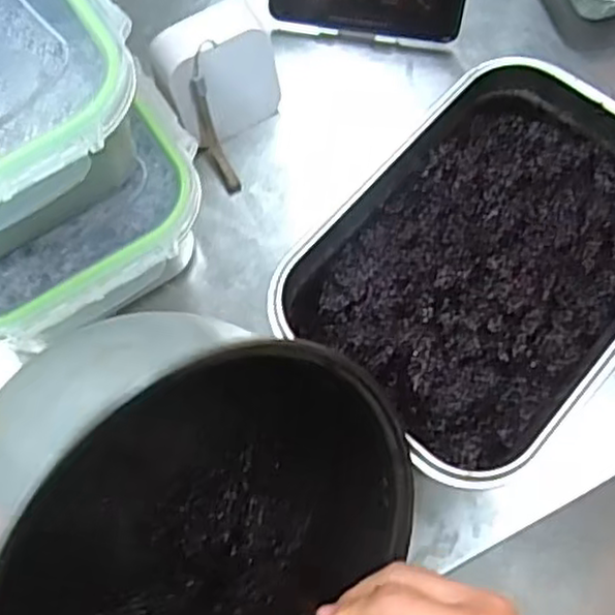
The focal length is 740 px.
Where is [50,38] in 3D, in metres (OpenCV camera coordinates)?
(-0.145, -0.152, 0.411)

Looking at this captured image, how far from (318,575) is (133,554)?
114 millimetres

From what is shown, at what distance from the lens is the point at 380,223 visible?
1.721 feet

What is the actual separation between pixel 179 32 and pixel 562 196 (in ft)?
1.01

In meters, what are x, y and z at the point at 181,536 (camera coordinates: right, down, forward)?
(-0.078, 0.142, 0.465)

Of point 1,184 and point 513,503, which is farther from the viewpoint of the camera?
point 513,503

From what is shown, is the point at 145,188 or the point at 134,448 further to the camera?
the point at 145,188

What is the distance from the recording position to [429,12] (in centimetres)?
61.7

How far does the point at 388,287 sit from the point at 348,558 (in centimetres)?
17.4

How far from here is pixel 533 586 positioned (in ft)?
4.45

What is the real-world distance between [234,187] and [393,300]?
0.18 m

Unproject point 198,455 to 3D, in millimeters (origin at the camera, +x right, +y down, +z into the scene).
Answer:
(-68, 92, 464)

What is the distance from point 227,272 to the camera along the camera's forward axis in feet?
1.91

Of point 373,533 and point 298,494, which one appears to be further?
point 298,494

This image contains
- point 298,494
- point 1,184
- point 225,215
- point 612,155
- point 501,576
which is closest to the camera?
point 1,184

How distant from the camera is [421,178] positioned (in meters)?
0.53

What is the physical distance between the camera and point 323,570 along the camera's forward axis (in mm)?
460

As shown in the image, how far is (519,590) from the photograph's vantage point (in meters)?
1.36

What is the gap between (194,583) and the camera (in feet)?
1.55

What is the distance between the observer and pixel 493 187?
0.52 m

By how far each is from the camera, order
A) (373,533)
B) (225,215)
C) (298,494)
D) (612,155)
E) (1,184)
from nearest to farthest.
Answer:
(1,184), (373,533), (298,494), (612,155), (225,215)

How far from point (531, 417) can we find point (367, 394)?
149 millimetres

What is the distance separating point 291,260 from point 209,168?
0.559 ft
